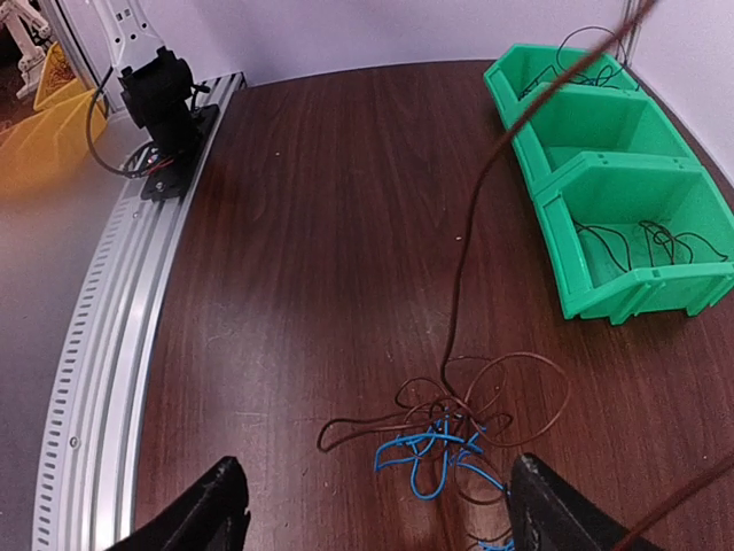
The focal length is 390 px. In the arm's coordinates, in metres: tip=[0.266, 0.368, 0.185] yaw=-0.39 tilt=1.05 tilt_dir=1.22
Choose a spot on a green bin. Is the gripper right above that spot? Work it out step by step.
Green bin: at (615, 195)
Where the gripper would land: (398, 505)
Offset right in the image: about 0.214 m
Offset up in the image: about 0.225 m
Image right, in the arm's axes = (cos(yaw), sin(yaw)) = (cos(-0.39), sin(-0.39)) = (0.925, -0.380)
Image up, in the arm's axes = (-sin(yaw), cos(yaw)) = (0.380, 0.925)
Move = offset right * image right + offset up * image up = 0.214 * (0.925, -0.380) + 0.225 * (0.380, 0.925) = (0.283, 0.127) m
New position = tip + move = (0.266, 0.368) + (0.283, 0.127) = (0.549, 0.495) m
Length of the move = sqrt(0.283^2 + 0.127^2) = 0.310 m
Lined up (within 0.02 m)? 0.310 >= 0.02, so no
